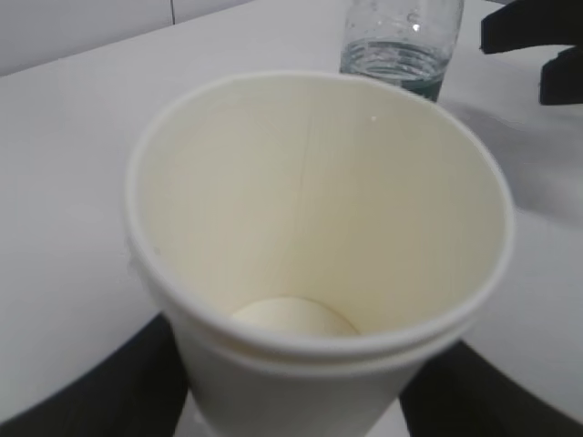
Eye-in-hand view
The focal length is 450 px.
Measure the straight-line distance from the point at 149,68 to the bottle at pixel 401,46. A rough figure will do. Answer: 264 millimeters.
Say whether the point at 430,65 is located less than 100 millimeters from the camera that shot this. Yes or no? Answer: No.
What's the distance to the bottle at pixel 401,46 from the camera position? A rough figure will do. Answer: 239 millimeters.
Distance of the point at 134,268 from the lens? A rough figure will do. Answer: 225 millimeters.
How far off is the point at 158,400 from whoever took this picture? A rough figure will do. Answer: 92 millimeters.
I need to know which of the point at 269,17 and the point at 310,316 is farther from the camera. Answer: The point at 269,17.
